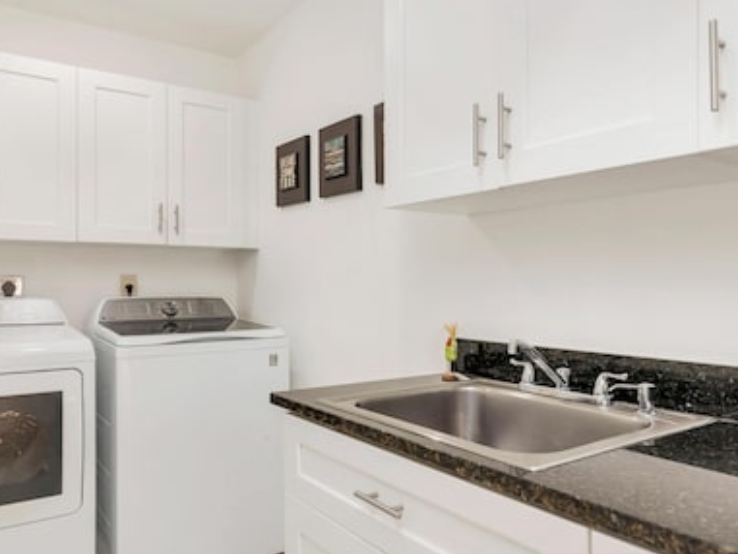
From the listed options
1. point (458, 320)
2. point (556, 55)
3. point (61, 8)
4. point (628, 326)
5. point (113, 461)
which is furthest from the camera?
point (61, 8)

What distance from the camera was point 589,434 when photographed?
4.57ft

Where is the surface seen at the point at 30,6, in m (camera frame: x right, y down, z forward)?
(-1.58, -1.26, 2.72)

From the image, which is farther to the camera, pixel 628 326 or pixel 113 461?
pixel 113 461

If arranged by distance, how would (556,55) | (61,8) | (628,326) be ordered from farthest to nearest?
(61,8)
(628,326)
(556,55)

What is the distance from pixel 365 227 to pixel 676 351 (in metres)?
1.27

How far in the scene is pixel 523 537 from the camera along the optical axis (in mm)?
908

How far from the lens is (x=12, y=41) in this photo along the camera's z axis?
274cm

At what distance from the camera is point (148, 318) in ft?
9.33

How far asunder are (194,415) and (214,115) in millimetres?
1487

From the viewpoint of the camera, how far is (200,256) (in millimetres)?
3242

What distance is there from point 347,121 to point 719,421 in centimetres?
167

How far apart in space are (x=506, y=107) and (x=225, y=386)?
1.66 meters

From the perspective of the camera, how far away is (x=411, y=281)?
2.11 meters

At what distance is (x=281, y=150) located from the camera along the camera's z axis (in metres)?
2.82

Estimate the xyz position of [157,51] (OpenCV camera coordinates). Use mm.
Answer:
(-1129, -1206, 3127)

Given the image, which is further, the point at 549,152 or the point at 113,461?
the point at 113,461

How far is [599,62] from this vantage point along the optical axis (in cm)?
115

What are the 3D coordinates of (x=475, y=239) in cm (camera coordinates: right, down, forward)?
(33, -12, 186)

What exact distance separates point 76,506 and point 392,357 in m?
1.27

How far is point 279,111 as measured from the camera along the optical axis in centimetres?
290

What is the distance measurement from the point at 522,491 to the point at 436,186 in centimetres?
84
